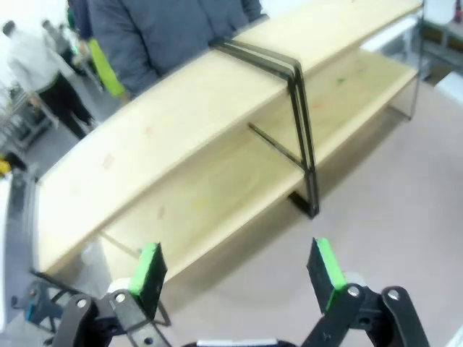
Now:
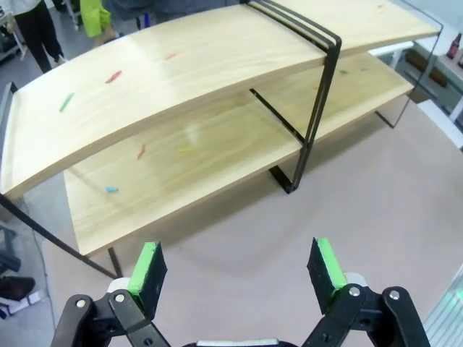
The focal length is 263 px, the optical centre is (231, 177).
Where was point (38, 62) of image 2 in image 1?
[72, 129]
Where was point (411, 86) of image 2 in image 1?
[415, 72]
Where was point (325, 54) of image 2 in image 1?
[286, 84]
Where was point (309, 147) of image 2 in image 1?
[314, 172]
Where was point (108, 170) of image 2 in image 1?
[135, 231]
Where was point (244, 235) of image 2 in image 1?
[275, 267]
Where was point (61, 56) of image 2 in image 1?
[91, 119]
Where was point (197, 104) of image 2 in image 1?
[172, 173]
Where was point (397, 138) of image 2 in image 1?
[416, 130]
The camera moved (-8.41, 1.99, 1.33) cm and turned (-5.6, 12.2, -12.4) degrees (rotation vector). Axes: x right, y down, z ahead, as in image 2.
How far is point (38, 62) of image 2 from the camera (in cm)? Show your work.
Same point in image 1: (72, 129)
Lens distortion: too large to triangulate
Depth by eye ≈ 213.0 cm
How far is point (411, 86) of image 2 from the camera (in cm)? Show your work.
Same point in image 1: (415, 72)
Lens distortion: too large to triangulate
Depth by eye ≈ 54.1 cm
